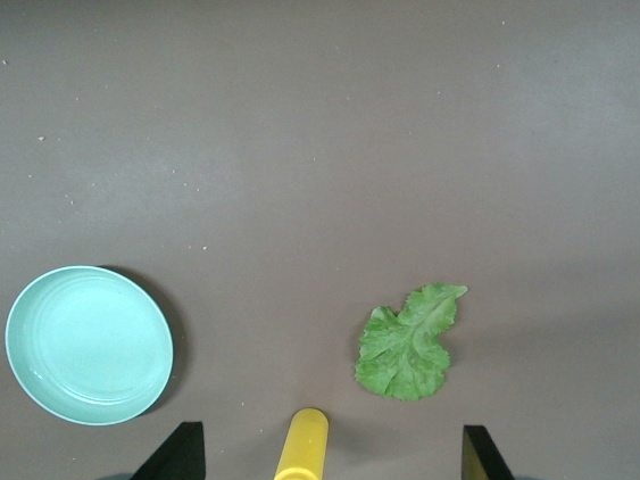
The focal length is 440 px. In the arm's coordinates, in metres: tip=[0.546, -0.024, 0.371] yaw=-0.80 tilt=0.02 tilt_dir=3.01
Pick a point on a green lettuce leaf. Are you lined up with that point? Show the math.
Green lettuce leaf: at (402, 363)
Spot straight below the gripper: (358, 285)
Error right in the picture ≈ 0.054 m
Error up in the picture ≈ -0.095 m
Picture right, in the arm's axes = (cos(yaw), sin(yaw)) = (cos(-0.80), sin(-0.80)) = (0.697, -0.717)
Picture up, in the arm's axes = (-sin(yaw), cos(yaw)) = (0.717, 0.697)
Move = error right × picture right + error up × picture up = 0.054 × (0.697, -0.717) + (-0.095) × (0.717, 0.697) = (-0.030, -0.105) m
Target = tip + move = (0.546, -0.024) + (-0.030, -0.105) = (0.516, -0.129) m
Distance to move = √((-0.030)² + (-0.105)²) = 0.109 m
Lined up (within 0.02 m)? 0.109 ≥ 0.02, so no
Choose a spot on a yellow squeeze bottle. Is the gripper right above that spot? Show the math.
Yellow squeeze bottle: at (299, 474)
Spot straight below the gripper: (358, 285)
Error right in the picture ≈ -0.056 m
Error up in the picture ≈ -0.164 m
Picture right, in the arm's axes = (cos(yaw), sin(yaw)) = (cos(-0.80), sin(-0.80)) = (0.697, -0.717)
Picture up, in the arm's axes = (-sin(yaw), cos(yaw)) = (0.717, 0.697)
Move = error right × picture right + error up × picture up = -0.056 × (0.697, -0.717) + (-0.164) × (0.717, 0.697) = (-0.157, -0.074) m
Target = tip + move = (0.546, -0.024) + (-0.157, -0.074) = (0.389, -0.098) m
Distance to move = √((-0.157)² + (-0.074)²) = 0.174 m
Lined up (within 0.02 m)? 0.174 ≥ 0.02, so no
